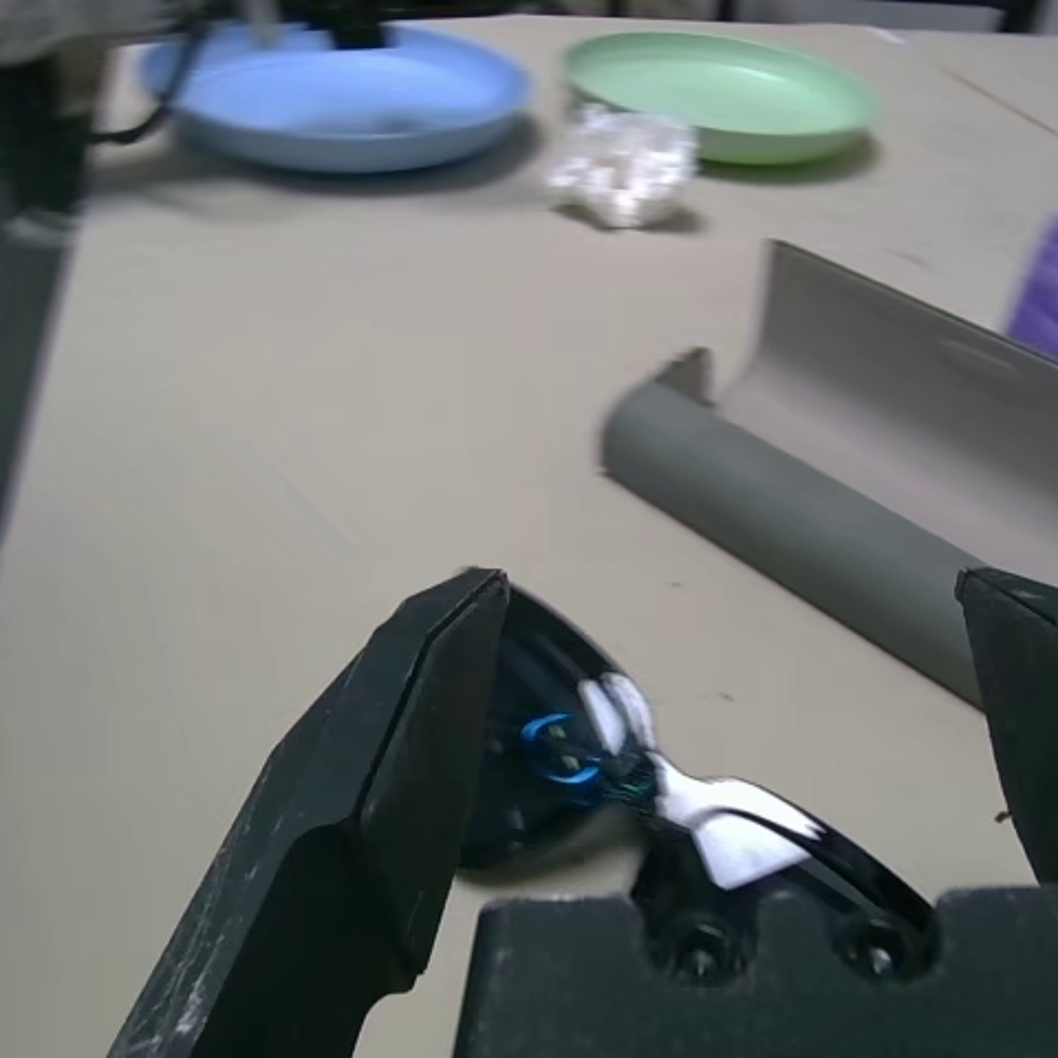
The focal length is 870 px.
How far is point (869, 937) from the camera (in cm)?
5.8
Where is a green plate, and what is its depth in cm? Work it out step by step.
Pixel: (765, 104)
Opposite edges: (566, 73), (869, 123)
Size in the image = √((869 − 566)² + (123 − 73)²) = 307 px
Real size ≈ 18.0 cm
Depth = focal length × real size ÷ size in the image = 870 × 18.0 ÷ 307 = 51.0 cm
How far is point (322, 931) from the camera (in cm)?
7.6
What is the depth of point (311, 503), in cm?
24.0
